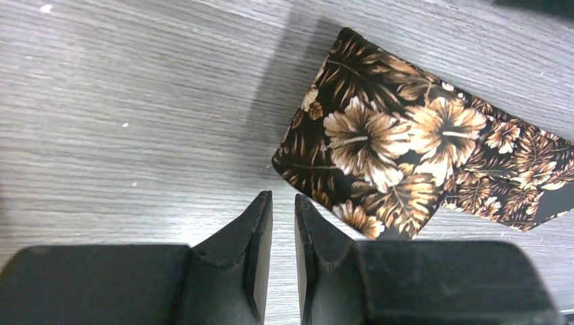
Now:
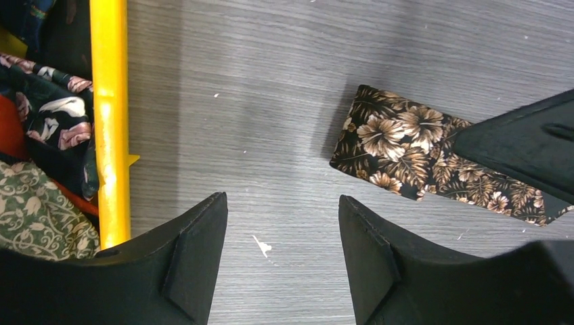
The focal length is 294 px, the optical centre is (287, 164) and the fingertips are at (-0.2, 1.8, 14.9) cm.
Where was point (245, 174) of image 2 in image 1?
[129, 161]
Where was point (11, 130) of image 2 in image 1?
out of view
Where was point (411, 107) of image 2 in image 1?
[434, 100]
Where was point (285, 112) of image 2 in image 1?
[200, 61]
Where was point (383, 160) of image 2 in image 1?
[361, 184]
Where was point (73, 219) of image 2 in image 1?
out of view
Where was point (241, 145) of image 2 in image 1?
[116, 113]
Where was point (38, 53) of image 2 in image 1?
out of view
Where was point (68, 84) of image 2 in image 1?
out of view
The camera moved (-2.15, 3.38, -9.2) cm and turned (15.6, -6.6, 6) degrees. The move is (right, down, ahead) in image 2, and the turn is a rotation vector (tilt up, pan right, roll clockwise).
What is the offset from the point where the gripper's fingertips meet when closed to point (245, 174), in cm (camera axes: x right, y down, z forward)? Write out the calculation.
In image 1: (129, 161)
Lens distortion: small
With the camera's turn undone = (129, 161) rotated by (-15.6, 6.6, -6) degrees = (170, 256)
Parallax in y = 256 - 174 = 82 px
Pixels from centre = 256 - 164 = 92 px
Depth = (focal length × move down - pixels from centre × move ahead) / parallax = (294 × 3.38 - 92 × (-9.2)) / 82 = (993.72 - (-846.4)) / 82 = 1840.12 / 82 = 22.4 cm
Right of the camera = (x - centre x) × depth / focal length = (245 - 287) × 22.4 / 294 = -3.2 cm
Down from the camera = (y - centre y) × depth / focal length = (174 - 164) × 22.4 / 294 = 0.8 cm
Offset = (right, down, depth) - fingertips = (-3.2, 0.8, 22.4) - (-0.2, 1.8, 14.9) = (-3.0, -1.0, 7.5) cm
Is that point where the fingertips would close? no
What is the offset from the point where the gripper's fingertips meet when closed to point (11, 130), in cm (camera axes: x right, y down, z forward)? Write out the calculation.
In image 1: out of view, so can't triangulate
Estimated depth ≈ 13.7 cm
Right of the camera ≈ -13.1 cm
Down from the camera ≈ -1.6 cm
Offset = (right, down, depth) - fingertips = (-13.1, -1.6, 13.7) - (-0.2, 1.8, 14.9) = (-12.9, -3.4, -1.2) cm
Is that point where the fingertips would close? no
